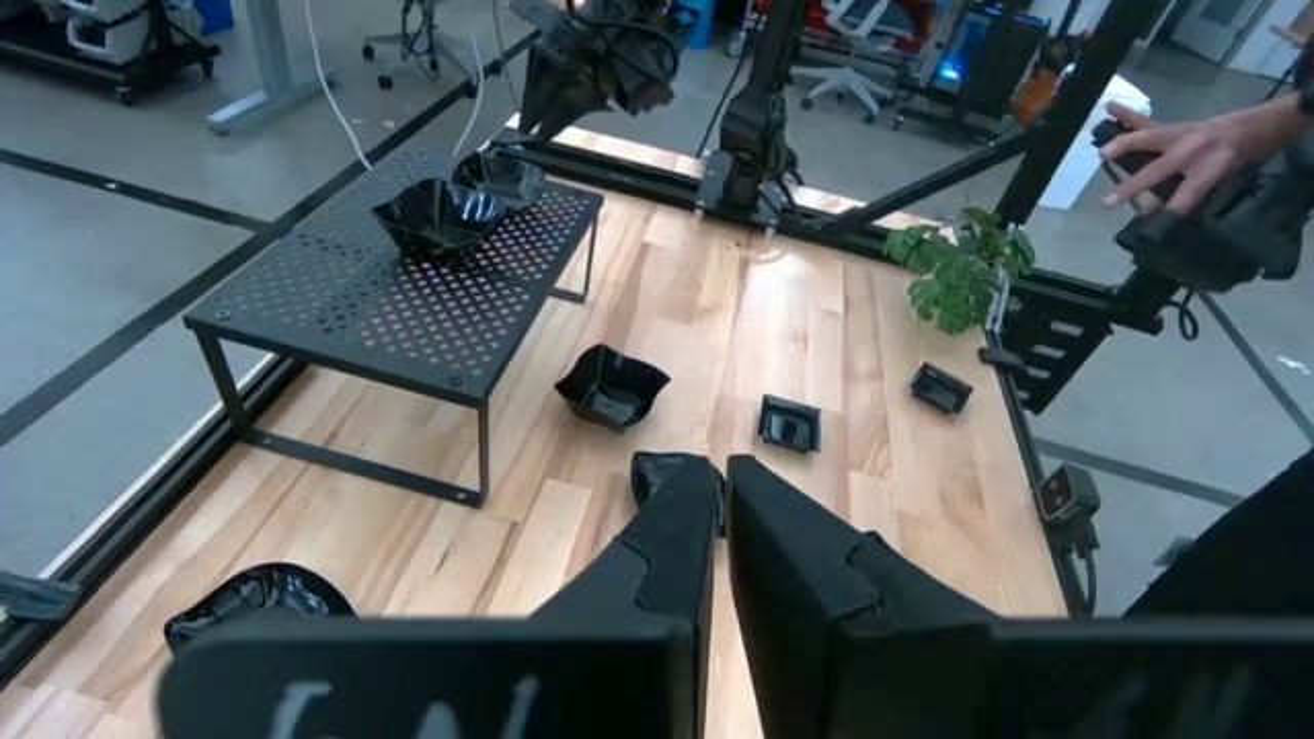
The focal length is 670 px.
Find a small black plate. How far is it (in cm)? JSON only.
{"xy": [787, 419], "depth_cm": 67.1}
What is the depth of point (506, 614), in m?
0.475
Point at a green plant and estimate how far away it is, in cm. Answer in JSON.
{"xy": [970, 267], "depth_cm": 81.1}
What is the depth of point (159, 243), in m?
1.966
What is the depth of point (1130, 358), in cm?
256.6
